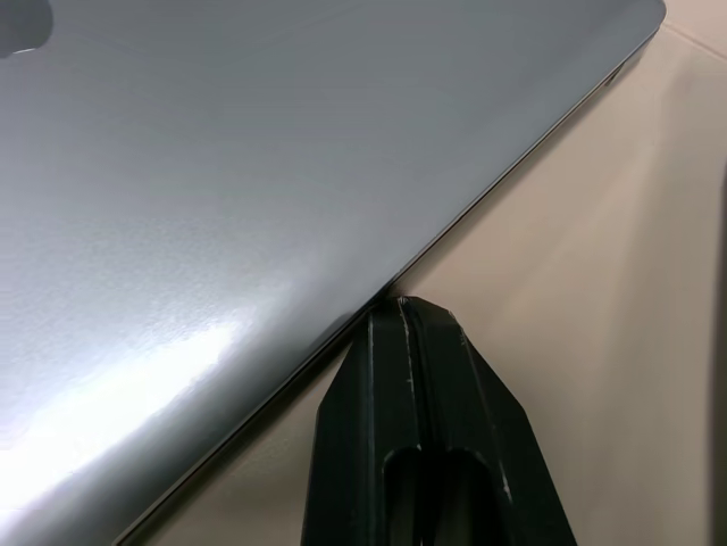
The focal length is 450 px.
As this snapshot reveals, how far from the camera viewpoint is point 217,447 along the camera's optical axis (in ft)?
0.244

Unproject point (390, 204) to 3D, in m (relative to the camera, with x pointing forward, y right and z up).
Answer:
(0.088, 0.006, 0.013)

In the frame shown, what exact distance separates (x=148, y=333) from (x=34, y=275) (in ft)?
0.073

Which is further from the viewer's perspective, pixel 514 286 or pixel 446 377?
pixel 514 286

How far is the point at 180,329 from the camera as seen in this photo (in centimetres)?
7.4

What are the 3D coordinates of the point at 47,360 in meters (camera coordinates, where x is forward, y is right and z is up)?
(0.070, -0.050, -0.014)

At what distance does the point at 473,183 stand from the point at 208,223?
0.177 ft

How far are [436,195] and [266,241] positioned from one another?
3.5cm

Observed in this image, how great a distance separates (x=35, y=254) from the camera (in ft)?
0.249

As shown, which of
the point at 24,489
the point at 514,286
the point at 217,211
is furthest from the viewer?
the point at 514,286

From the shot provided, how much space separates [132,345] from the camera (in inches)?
2.84

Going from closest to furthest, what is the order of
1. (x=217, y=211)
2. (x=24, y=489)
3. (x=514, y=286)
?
(x=24, y=489)
(x=217, y=211)
(x=514, y=286)

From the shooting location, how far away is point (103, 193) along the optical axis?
8.1cm

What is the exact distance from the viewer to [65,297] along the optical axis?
7.4 cm

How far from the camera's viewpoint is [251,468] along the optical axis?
0.256 ft

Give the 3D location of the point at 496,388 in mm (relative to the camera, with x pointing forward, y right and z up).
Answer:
(67, 21, -18)

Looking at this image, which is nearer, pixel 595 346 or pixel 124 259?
pixel 124 259

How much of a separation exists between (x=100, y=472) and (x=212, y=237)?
4.1 cm

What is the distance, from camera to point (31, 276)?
7.4 centimetres

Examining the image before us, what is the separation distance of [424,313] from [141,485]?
5.1cm

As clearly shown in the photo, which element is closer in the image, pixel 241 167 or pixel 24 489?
pixel 24 489

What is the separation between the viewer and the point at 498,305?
0.351ft
